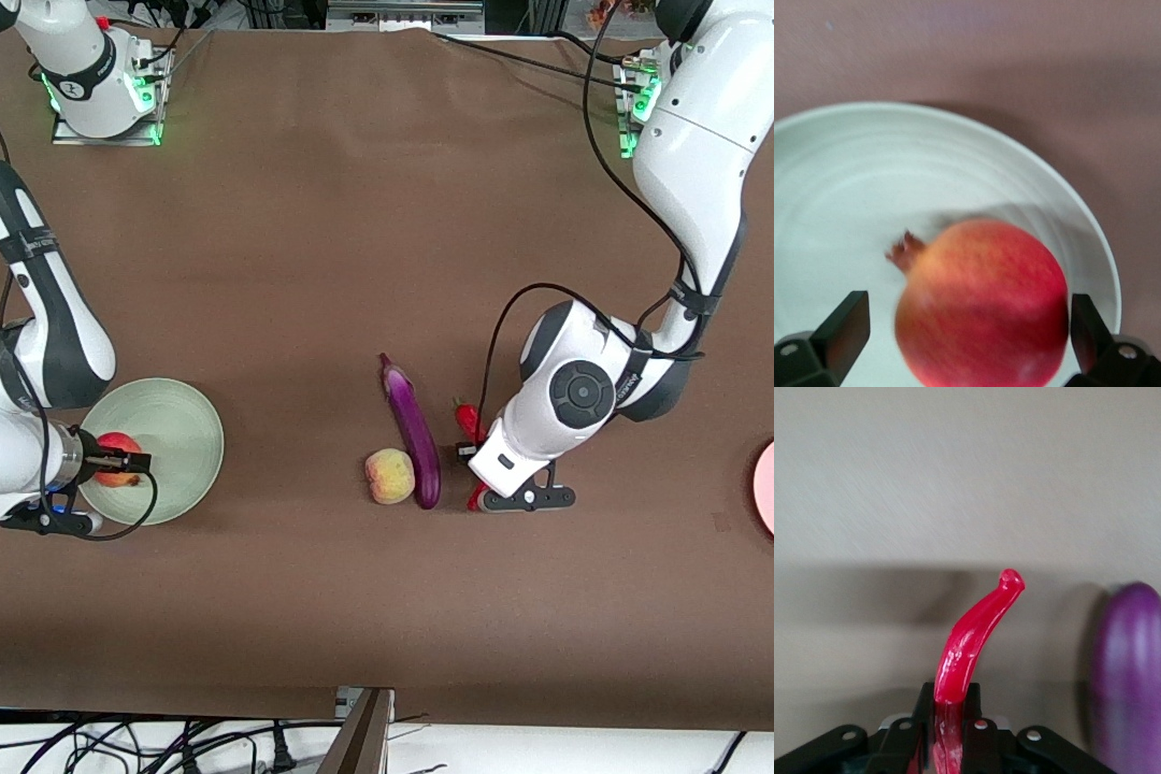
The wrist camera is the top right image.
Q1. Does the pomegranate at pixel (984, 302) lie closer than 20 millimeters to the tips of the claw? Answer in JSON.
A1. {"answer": false}

